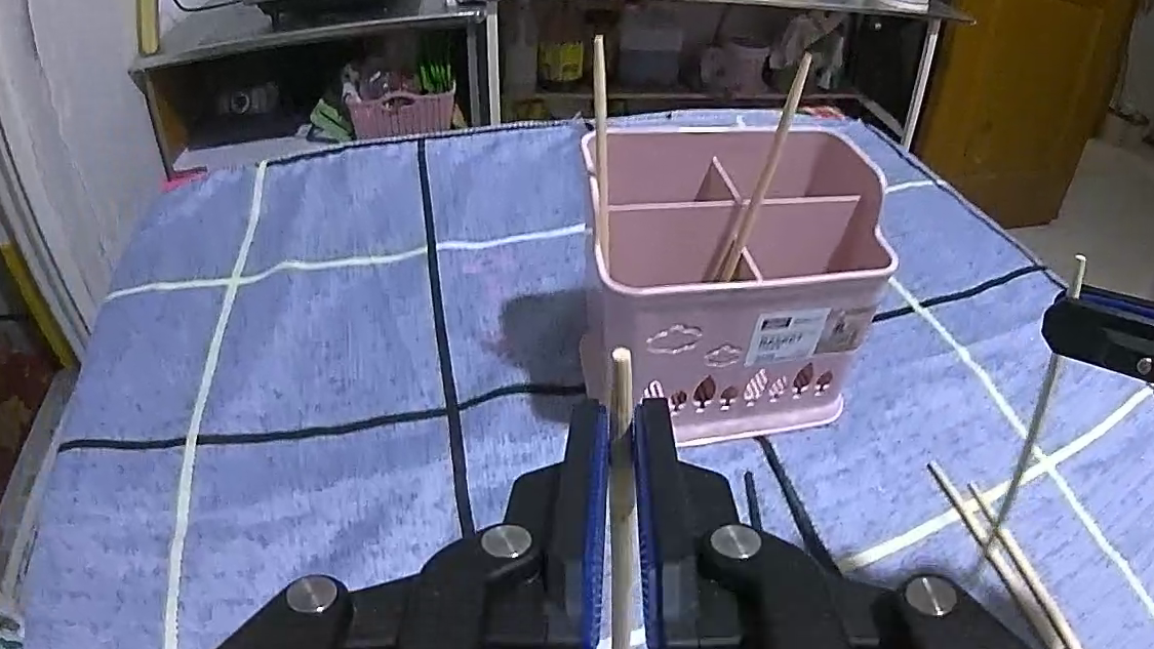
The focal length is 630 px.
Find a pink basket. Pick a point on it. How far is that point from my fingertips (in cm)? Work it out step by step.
Where the fingertips would meet: at (624, 418), depth ≈ 13.1 cm
Pink basket: at (741, 327), depth ≈ 28.8 cm
Ahead = object depth - fingertip depth = 28.8 - 13.1 = 15.7 cm
Right of the fingertips ≈ 5.4 cm
Down from the fingertips ≈ -0.1 cm
Distance = √(ahead² + right² + down²) = √(15.7² + 5.4² + (-0.1)²) = 16.6 cm
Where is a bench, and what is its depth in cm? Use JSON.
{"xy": [274, 389], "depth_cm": 33.3}
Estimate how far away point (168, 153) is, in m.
1.079
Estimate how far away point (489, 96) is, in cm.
120.5
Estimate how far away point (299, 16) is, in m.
1.032
